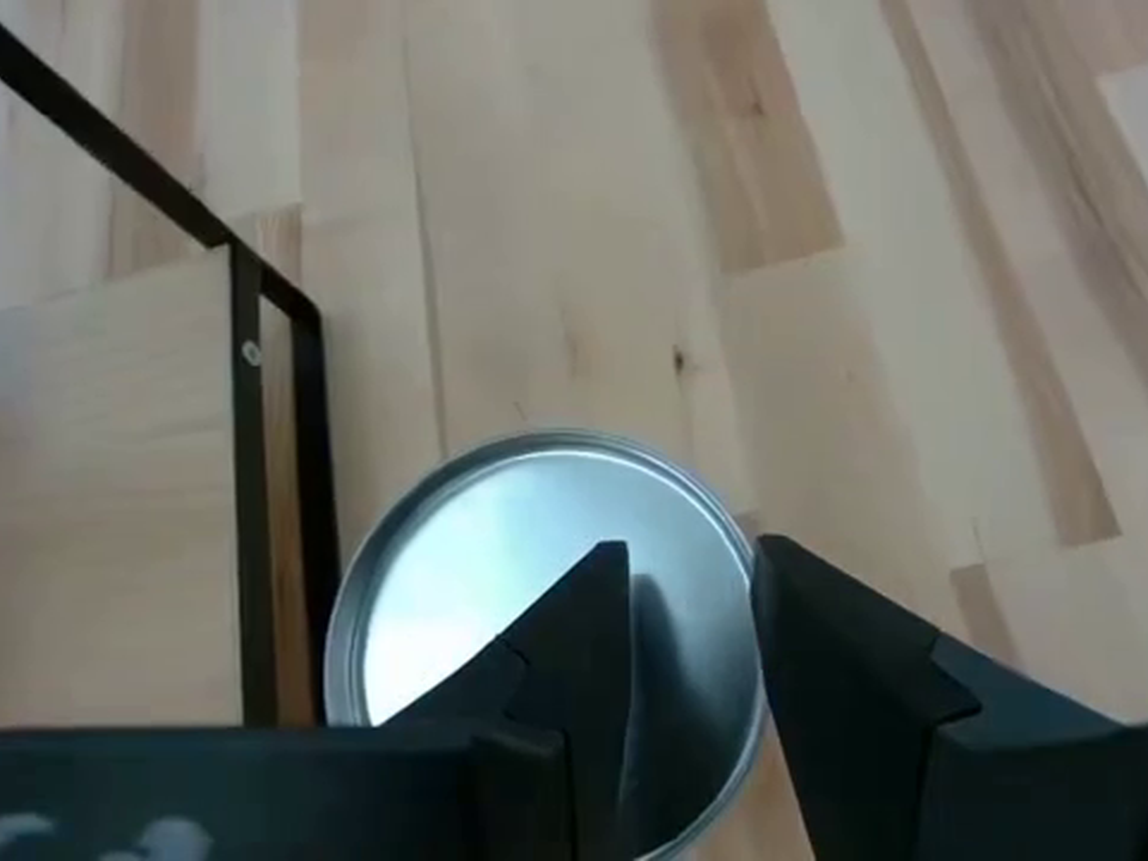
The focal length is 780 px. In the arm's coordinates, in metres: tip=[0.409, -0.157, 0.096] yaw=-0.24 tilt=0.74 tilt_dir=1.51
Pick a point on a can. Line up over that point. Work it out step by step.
Can: pixel (553, 491)
Where the gripper would land: (694, 584)
Error right in the image ≈ -0.021 m
Error up in the image ≈ 0.015 m
Image right, in the arm's axes = (cos(yaw), sin(yaw)) = (cos(-0.24), sin(-0.24)) = (0.971, -0.238)
Image up, in the arm's axes = (-sin(yaw), cos(yaw)) = (0.238, 0.971)
Move = error right × image right + error up × image up = -0.021 × (0.971, -0.238) + 0.015 × (0.238, 0.971) = (-0.017, 0.020) m
Goal = tip + move = (0.409, -0.157) + (-0.017, 0.020) = (0.392, -0.137) m
Distance to move = √((-0.017)² + 0.020²) = 0.026 m
Already lined up (within 0.02 m)? 0.026 ≥ 0.02, so no
